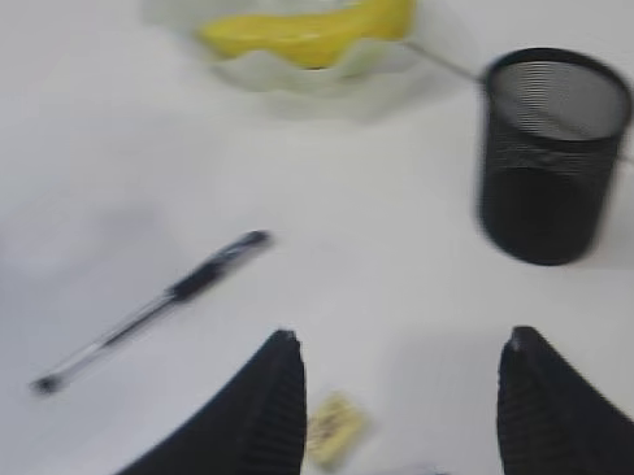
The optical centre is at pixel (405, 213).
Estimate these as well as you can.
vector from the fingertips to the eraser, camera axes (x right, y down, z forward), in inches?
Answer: (-1.3, 3.1, 7.4)
